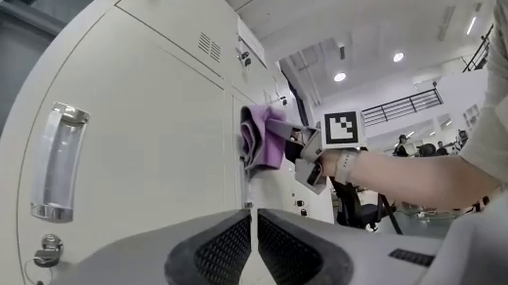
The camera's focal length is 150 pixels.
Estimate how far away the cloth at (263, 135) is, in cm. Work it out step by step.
Actual size ≈ 13.0 cm
Endpoints: (263, 106), (263, 168)
Apparent size = 168 − 106 = 62 px
Depth = focal length × actual size ÷ apparent size = 150 × 13.0 ÷ 62 = 31.5 cm
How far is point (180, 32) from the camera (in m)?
0.250
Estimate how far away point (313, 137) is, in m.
0.245
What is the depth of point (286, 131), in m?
0.286
